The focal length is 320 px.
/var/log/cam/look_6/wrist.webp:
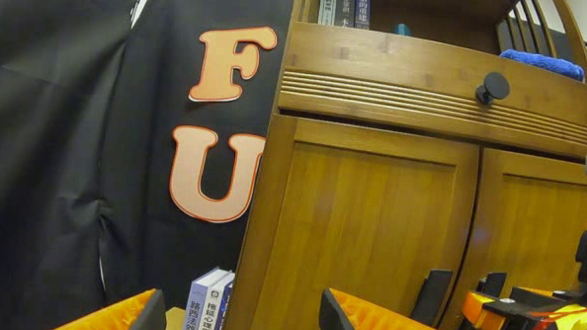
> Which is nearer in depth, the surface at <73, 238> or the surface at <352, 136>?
the surface at <352, 136>
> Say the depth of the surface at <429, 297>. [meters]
0.339m
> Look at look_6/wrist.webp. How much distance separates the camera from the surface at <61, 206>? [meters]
0.762m
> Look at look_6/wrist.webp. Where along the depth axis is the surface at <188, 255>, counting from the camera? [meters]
0.966m
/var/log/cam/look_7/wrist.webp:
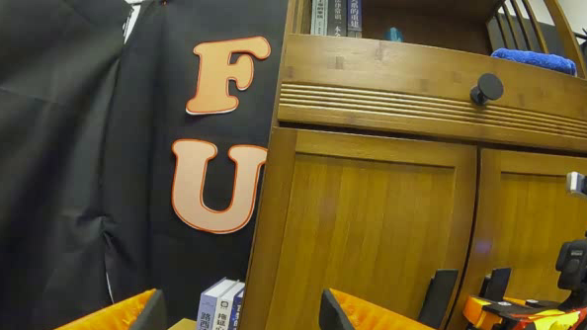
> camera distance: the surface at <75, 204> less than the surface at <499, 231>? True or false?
false
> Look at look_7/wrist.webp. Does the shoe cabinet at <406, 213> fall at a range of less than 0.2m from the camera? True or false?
false
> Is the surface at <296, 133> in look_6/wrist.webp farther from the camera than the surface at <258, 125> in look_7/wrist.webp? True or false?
false
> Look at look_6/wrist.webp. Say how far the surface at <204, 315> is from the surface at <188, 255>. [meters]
0.368m
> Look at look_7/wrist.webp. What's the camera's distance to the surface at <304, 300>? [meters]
0.381m
